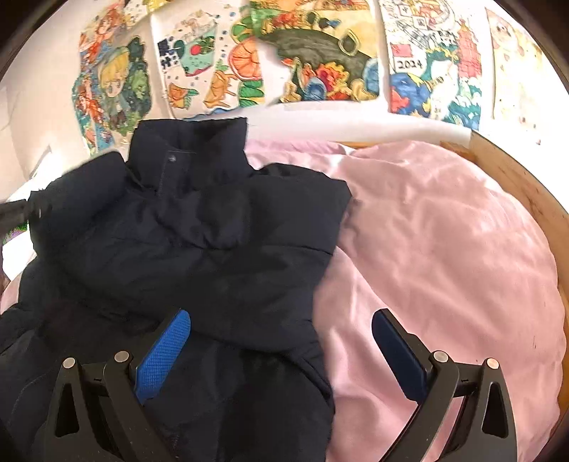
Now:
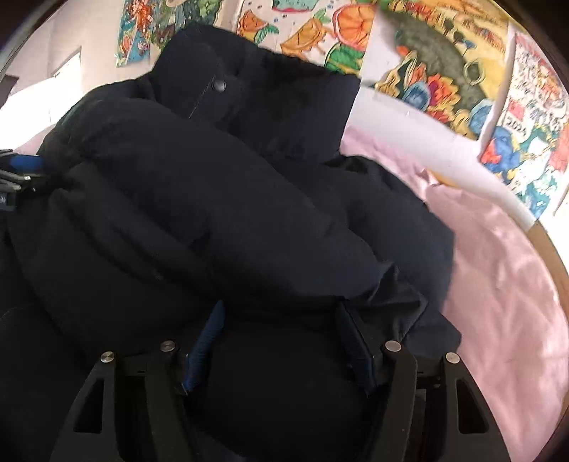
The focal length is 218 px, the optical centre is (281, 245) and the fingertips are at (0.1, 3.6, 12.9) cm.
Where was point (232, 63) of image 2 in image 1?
[175, 143]
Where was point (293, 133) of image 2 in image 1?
[217, 171]
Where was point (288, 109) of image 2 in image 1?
[210, 157]
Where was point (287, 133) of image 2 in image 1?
[214, 171]
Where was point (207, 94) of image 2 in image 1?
[167, 166]
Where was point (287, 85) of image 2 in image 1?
[206, 144]
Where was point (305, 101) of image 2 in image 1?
[218, 150]
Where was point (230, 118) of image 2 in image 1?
[185, 174]
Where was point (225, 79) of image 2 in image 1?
[173, 153]
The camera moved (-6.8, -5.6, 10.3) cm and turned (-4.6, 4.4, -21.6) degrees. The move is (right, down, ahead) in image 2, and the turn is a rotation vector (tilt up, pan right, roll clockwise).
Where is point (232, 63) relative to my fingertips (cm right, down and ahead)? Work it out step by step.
Match in image 1: (175, 143)
Lens distortion: too large to triangulate
Estimated depth ≈ 17.8 cm
Right of the camera ≈ -5.5 cm
Down from the camera ≈ -20.6 cm
Offset = (right, down, depth) - fingertips = (-5.5, -20.6, 17.8) - (0.1, 3.6, 12.9) = (-5.6, -24.2, 4.9) cm
Would the fingertips close on that exact spot? no
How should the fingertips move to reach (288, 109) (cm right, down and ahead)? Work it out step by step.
Match in image 1: (210, 157)
Lens distortion: too large to triangulate
Estimated depth ≈ 17.4 cm
Right of the camera ≈ 0.6 cm
Down from the camera ≈ -12.6 cm
Offset = (right, down, depth) - fingertips = (0.6, -12.6, 17.4) - (0.1, 3.6, 12.9) = (0.5, -16.2, 4.5) cm
Would the fingertips close on that exact spot? no
